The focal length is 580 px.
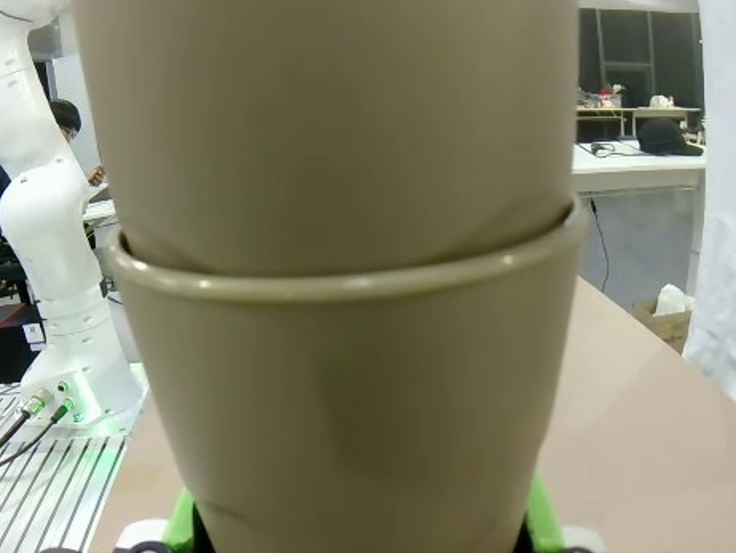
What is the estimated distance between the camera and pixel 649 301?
2.292 metres

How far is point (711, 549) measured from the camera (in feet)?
1.058

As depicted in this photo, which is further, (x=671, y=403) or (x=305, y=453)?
(x=671, y=403)

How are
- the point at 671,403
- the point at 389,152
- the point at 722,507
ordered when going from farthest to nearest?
1. the point at 671,403
2. the point at 722,507
3. the point at 389,152

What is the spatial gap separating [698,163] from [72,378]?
199.5 cm

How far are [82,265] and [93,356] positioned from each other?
0.146m

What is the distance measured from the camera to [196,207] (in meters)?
0.064

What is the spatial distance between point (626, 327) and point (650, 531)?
353 millimetres

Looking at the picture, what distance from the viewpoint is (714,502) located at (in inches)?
14.38

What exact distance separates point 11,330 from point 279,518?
2.317 meters

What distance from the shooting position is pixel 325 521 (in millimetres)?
80

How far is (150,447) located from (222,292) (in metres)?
0.520

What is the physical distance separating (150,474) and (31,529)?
0.275 meters

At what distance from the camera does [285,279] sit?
0.212ft

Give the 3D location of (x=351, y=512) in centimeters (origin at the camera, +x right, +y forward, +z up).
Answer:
(-0.2, 7.9, -3.4)

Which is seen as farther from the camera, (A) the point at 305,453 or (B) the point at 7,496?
(B) the point at 7,496

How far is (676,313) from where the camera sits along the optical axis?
2176mm

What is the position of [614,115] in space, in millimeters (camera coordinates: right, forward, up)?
(2923, 6169, 1907)

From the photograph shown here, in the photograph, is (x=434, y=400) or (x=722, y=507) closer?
(x=434, y=400)

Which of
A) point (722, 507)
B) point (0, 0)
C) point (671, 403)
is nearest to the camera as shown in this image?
point (722, 507)

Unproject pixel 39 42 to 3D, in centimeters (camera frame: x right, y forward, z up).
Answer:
(-334.1, 487.0, 247.0)

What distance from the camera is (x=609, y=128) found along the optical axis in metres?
6.247

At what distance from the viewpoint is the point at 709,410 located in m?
0.478
